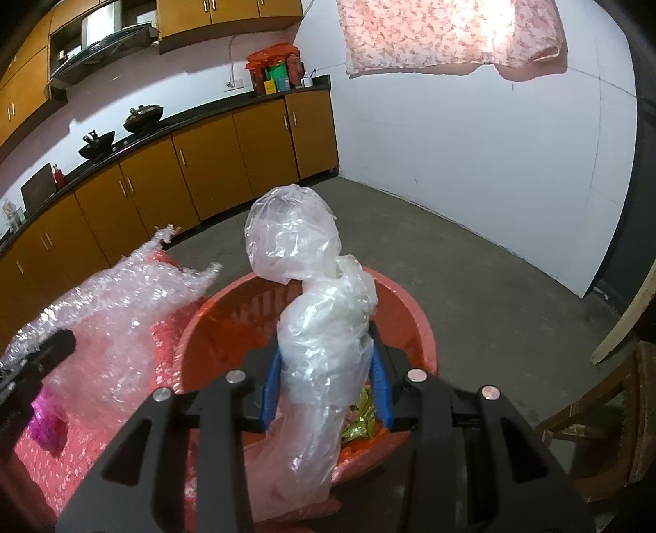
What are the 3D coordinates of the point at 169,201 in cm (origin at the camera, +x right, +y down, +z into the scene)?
(-101.5, -42.6, 136.3)

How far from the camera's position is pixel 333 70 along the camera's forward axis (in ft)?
4.585

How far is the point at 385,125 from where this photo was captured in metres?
1.335

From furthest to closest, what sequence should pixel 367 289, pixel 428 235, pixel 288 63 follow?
pixel 288 63, pixel 428 235, pixel 367 289

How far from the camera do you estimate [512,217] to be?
0.926 meters

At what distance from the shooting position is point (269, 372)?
3.21 inches

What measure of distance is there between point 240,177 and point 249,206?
0.238 metres

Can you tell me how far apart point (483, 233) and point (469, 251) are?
17.9cm

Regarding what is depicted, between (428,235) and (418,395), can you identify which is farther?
(428,235)

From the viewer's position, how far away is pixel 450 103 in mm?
905

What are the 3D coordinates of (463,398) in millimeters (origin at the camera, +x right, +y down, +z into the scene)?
(45, 44, 66)

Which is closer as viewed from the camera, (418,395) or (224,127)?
(418,395)

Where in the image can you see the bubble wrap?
[123, 311]

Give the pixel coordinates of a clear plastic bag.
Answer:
(320, 311)

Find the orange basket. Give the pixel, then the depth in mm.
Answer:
(406,303), 264 mm

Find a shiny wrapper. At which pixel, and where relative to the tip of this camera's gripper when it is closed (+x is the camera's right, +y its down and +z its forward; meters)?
(363,418), offset (0.048, 0.168, 0.166)

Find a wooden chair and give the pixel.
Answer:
(607, 406)

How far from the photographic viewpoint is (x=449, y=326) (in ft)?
2.554

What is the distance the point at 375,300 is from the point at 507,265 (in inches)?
45.77

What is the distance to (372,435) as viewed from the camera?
10.77 inches

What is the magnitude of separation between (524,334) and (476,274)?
1.140ft

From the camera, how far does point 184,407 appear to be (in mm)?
64
